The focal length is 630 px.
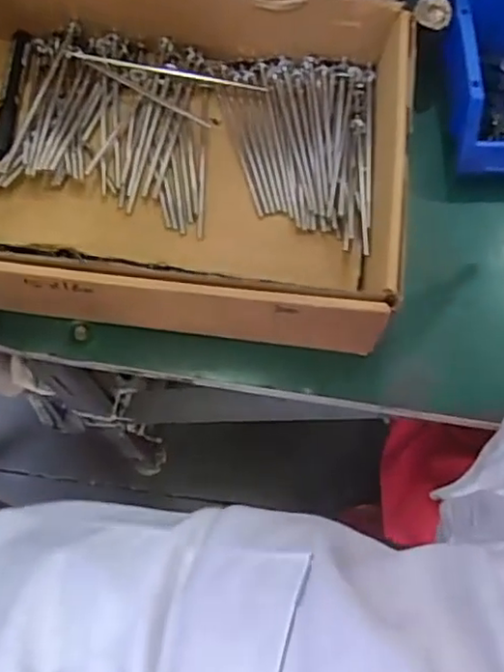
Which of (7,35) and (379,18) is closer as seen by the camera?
(379,18)

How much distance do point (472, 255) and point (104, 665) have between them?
0.435 metres

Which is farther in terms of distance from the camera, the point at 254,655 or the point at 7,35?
the point at 7,35

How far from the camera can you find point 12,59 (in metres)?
0.512

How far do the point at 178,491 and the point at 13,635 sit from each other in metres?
0.973

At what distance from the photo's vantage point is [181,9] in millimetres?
494

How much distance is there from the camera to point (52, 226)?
0.447 meters

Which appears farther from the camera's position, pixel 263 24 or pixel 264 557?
pixel 263 24

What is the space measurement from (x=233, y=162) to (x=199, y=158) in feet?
0.086

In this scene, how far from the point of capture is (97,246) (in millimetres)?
442

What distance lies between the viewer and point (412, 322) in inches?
19.20

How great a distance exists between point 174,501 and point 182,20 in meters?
0.842

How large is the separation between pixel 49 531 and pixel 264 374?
270 mm

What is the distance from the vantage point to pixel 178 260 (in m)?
0.444

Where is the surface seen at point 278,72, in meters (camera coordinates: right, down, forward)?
(0.023, -0.225, 0.524)

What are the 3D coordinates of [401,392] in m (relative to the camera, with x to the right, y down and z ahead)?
(0.110, 0.040, 0.466)

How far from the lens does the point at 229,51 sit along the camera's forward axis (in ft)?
1.725

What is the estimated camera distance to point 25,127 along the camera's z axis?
47.8 cm

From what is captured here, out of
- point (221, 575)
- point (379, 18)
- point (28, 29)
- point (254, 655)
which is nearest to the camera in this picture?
point (254, 655)

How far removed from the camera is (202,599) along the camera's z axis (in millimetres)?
173

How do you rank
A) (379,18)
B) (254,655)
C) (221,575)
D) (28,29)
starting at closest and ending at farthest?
(254,655)
(221,575)
(379,18)
(28,29)

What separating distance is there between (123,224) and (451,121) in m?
0.289

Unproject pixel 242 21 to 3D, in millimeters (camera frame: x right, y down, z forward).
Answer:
(-7, -253, 494)
